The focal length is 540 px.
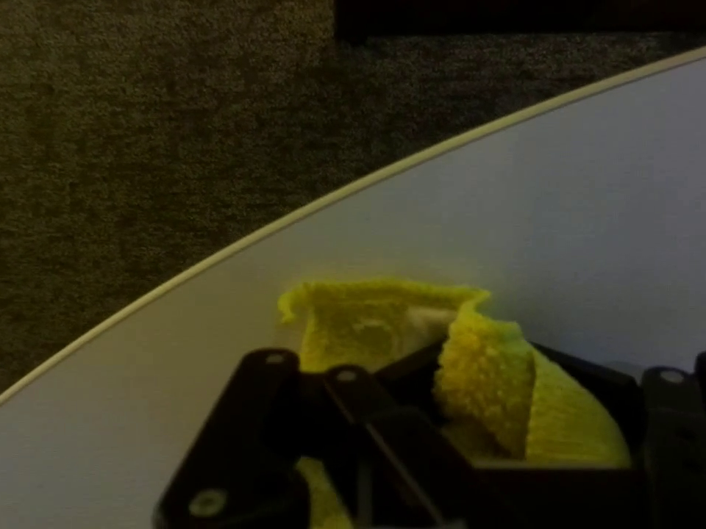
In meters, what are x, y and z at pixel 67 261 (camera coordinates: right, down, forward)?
(-0.499, -0.006, 0.965)

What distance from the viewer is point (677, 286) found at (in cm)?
15.1

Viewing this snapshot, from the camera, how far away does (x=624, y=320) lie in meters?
0.15

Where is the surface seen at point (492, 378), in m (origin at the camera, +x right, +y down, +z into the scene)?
(0.034, 0.028, 0.132)

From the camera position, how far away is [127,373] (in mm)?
174

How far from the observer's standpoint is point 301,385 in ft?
0.40

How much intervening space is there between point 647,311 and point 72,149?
38.36 inches

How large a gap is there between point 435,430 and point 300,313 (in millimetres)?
74

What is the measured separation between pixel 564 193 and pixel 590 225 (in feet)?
0.04

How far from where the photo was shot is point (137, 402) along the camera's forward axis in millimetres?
176

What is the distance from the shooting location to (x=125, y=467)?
180 mm

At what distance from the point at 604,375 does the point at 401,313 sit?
0.06 metres

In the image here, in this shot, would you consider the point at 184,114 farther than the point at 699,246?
Yes

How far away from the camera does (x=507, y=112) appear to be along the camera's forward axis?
0.80 metres

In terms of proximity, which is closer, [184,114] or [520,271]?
[520,271]

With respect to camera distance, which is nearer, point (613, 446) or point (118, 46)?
point (613, 446)

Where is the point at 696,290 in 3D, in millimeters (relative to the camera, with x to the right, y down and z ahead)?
(98, 7, 151)

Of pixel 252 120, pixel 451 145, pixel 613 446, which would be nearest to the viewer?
pixel 613 446

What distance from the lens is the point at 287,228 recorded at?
15.9 cm

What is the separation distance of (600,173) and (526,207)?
22 mm

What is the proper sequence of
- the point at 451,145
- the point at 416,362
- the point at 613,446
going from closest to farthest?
1. the point at 613,446
2. the point at 416,362
3. the point at 451,145

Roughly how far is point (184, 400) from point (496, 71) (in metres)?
0.75

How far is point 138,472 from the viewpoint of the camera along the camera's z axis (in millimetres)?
180
